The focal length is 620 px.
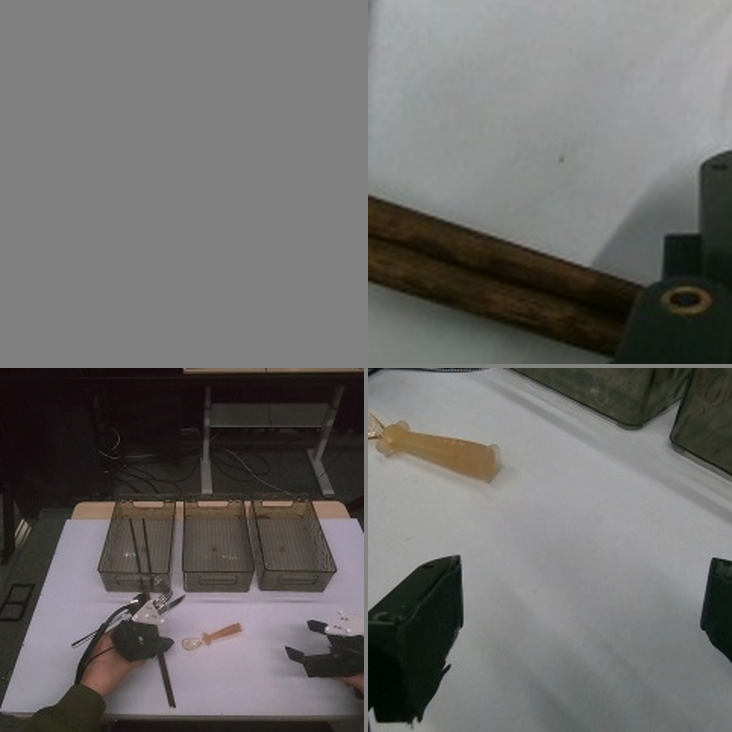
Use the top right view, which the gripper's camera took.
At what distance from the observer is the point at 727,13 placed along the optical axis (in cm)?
12.6

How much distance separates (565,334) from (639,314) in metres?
0.029

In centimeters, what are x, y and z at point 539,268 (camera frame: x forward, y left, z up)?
(10.1, 0.1, -1.4)

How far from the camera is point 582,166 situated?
0.117 metres

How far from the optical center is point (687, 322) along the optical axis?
6.5 cm

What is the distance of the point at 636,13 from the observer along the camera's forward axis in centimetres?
12.8

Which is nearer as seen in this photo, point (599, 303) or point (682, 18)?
point (599, 303)

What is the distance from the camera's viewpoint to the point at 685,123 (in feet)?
0.387

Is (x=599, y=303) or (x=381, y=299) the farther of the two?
(x=381, y=299)

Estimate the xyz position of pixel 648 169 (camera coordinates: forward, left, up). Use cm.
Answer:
(11.6, -1.9, 0.2)

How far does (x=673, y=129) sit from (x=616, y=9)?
0.029 metres

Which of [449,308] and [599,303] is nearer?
[599,303]

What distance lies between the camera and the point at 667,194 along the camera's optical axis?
0.114m

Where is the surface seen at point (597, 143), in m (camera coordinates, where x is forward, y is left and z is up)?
(0.119, -0.009, 0.007)

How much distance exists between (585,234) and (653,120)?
0.085ft

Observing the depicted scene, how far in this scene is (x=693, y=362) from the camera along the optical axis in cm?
5.9

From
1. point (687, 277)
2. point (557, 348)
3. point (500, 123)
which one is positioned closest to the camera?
point (687, 277)

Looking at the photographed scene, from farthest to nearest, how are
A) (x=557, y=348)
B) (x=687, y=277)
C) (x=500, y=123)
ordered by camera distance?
(x=500, y=123)
(x=557, y=348)
(x=687, y=277)

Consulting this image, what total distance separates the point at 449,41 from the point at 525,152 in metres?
0.029

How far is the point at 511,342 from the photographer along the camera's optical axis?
0.108m

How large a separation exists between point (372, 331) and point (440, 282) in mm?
15

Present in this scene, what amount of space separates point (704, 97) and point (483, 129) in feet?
0.141

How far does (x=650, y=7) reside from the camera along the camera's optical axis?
128 mm
